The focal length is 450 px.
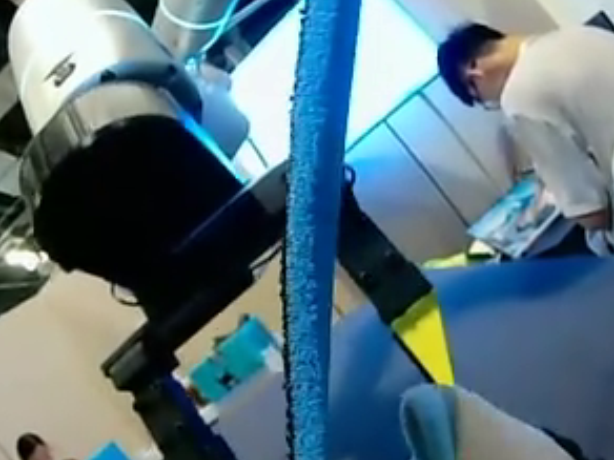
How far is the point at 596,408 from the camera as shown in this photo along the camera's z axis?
198 millimetres

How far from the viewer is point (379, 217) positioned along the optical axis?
2126 mm

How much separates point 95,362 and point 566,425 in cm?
280.4

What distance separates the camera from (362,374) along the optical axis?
1.859 ft

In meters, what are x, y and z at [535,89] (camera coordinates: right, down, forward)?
(0.437, -0.292, 0.761)

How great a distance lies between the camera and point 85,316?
248.6 centimetres

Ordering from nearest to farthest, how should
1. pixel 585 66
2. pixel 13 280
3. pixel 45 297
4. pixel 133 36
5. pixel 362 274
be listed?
pixel 362 274, pixel 133 36, pixel 585 66, pixel 45 297, pixel 13 280

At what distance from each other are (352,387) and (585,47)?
80.4 centimetres

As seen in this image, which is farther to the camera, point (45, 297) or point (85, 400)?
point (45, 297)

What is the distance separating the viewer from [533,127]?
77.5 cm

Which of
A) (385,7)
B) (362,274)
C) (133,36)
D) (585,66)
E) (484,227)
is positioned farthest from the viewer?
(385,7)

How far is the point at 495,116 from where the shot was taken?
1754 millimetres

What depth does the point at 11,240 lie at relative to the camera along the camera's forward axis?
510.2 cm

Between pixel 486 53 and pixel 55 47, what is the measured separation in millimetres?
1006

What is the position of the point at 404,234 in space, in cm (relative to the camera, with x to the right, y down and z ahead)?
(47.0, 1.4, 211.7)

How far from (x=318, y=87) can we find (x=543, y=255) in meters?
1.183

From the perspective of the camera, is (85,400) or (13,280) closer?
(85,400)

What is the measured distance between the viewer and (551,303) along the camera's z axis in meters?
0.354

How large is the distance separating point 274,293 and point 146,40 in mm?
2126

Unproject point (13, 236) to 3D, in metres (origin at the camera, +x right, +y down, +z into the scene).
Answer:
(-3.969, -0.082, 5.115)

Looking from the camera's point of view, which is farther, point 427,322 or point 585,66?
point 585,66

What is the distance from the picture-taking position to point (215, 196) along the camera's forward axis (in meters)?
0.174

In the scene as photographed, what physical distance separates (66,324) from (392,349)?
2.581 m
